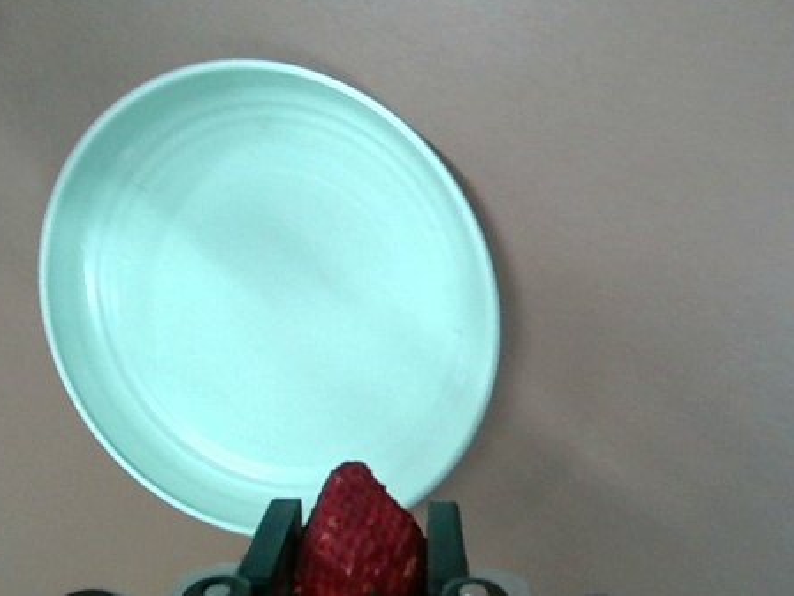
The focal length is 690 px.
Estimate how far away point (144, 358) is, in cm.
31.6
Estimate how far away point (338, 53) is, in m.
0.271
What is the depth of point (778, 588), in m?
0.282
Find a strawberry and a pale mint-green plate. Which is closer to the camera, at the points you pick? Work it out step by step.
Strawberry: pixel (361, 556), depth ≈ 13.8 cm
Pale mint-green plate: pixel (267, 289), depth ≈ 29.8 cm
Comparison: 13.8 < 29.8
Closer to the camera: strawberry
